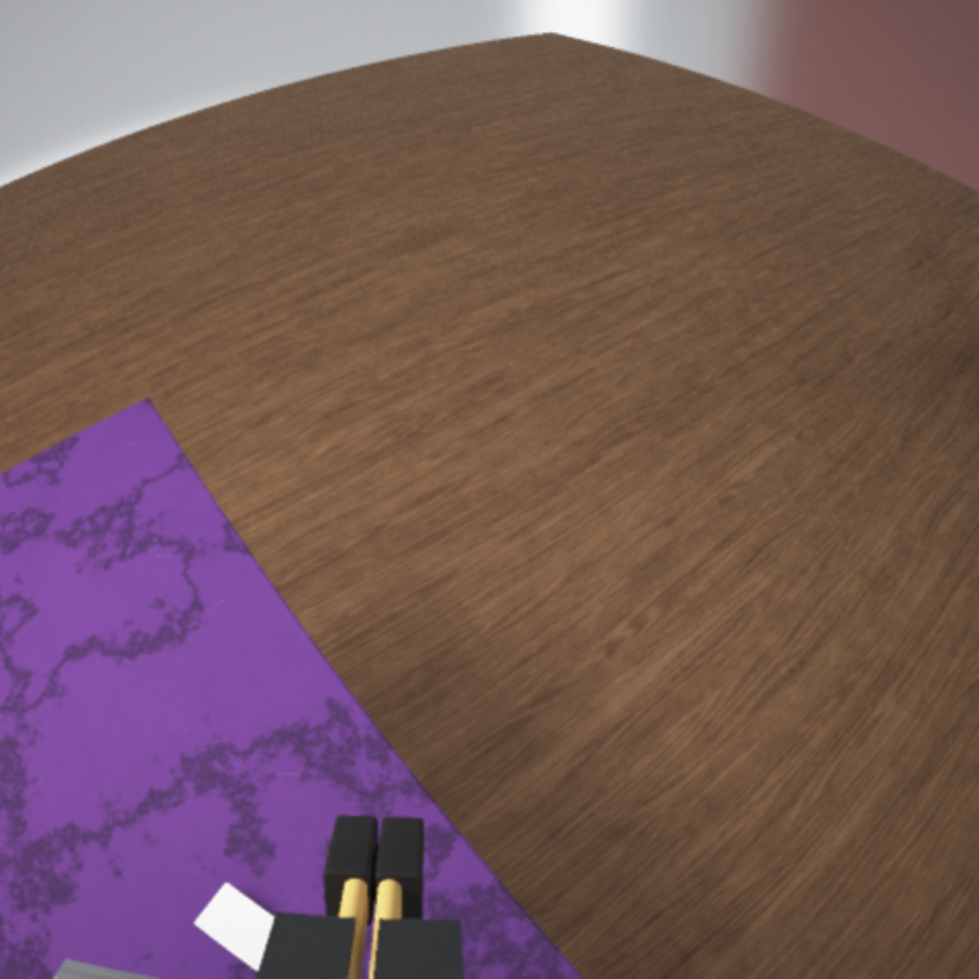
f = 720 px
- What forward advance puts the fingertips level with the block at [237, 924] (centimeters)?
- Roughly 19.5 centimeters
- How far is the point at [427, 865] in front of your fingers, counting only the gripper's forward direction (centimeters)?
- Roughly 24.1 centimeters
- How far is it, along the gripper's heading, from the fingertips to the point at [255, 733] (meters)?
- Roughly 0.314 meters
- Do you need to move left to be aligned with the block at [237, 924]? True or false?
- True
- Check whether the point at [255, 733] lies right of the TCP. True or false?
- False
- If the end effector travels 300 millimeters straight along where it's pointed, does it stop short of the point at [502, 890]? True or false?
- False
